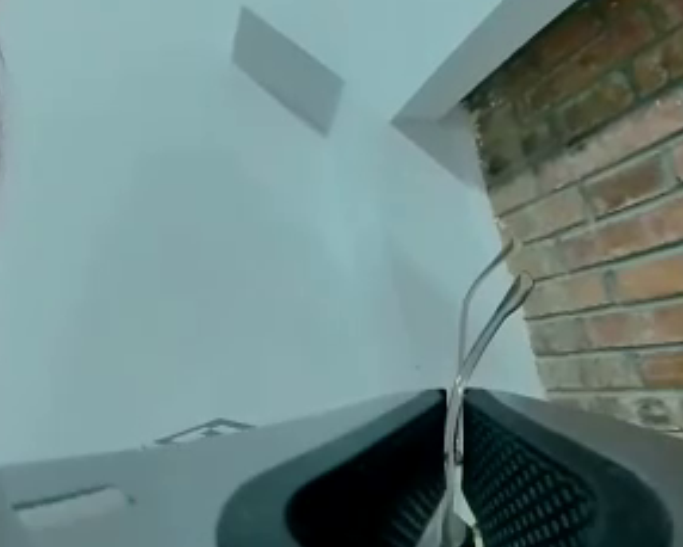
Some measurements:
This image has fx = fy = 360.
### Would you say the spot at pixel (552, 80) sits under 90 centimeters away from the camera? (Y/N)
Y

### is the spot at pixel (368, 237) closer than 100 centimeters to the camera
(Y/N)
Y

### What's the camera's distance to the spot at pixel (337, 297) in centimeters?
56.7

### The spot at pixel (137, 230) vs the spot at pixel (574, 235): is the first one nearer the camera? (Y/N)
N

